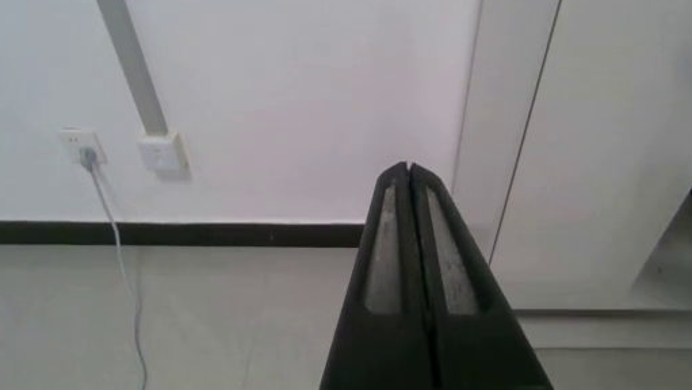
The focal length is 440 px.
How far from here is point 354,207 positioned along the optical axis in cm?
85.6

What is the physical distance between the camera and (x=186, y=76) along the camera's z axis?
0.695 m

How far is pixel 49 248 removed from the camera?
0.925 meters

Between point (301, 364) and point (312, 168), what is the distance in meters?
0.339

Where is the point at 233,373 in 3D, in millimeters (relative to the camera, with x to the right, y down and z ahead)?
(-187, 297, 736)

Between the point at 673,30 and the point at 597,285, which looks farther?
the point at 597,285

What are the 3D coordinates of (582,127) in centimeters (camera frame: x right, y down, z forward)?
(24.9, -7.1, 44.7)

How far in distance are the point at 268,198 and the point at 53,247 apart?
1.546 ft

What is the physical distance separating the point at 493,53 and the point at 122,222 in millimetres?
751

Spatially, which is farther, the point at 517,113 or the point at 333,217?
the point at 333,217

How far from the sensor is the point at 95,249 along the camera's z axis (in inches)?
36.24

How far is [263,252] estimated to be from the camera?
0.905 m

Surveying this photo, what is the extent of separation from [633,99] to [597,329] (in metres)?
0.508

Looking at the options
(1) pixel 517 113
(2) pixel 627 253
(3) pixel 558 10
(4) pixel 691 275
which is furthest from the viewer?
(4) pixel 691 275

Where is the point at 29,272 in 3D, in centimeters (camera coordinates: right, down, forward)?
(-62.1, 15.3, 88.6)

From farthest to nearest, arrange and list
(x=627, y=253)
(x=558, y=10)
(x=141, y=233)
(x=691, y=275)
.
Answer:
(x=141, y=233) → (x=691, y=275) → (x=627, y=253) → (x=558, y=10)

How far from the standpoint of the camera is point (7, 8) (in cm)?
64.3

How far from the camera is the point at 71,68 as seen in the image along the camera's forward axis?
0.693 m

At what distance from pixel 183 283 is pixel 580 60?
76.4cm

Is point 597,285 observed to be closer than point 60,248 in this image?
Yes

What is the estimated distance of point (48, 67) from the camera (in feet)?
2.274

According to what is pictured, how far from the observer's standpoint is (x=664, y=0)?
1.194 ft

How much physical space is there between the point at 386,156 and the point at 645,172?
1.321 feet
